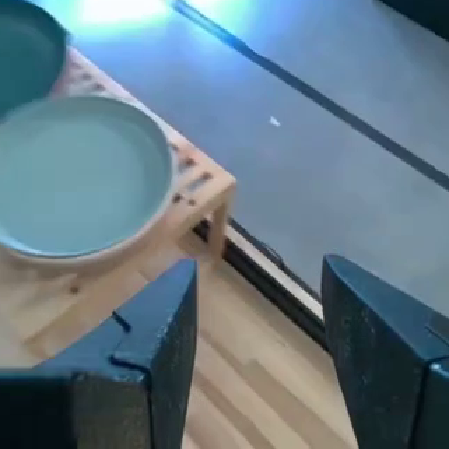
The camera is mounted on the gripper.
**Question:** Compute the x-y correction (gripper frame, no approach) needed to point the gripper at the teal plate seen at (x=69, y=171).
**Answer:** Left 15.9 centimetres; down 7.6 centimetres.

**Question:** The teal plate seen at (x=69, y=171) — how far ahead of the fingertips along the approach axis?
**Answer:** Roughly 32.8 centimetres.

